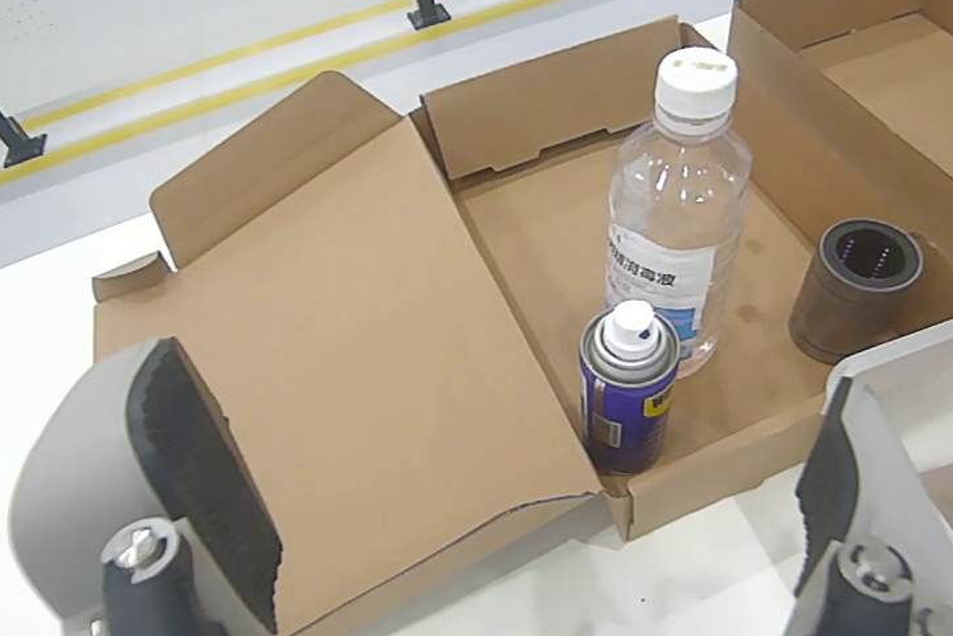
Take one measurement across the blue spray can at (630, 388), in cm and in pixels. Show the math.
Actual size ≈ 4.0 cm
Edges: (581, 388), (673, 388)
Size in the image = 673 - 581 = 92 px
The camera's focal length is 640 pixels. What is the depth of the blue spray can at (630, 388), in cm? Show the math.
Distance = focal length · actual size / size in the image = 640 · 4.0 / 92 = 27.8 cm
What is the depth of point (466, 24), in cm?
218.4
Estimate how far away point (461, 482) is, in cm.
29.5
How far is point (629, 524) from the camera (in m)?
0.30
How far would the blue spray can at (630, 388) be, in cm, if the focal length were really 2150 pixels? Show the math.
Distance = focal length · actual size / size in the image = 2150 · 4.0 / 92 = 93.5 cm
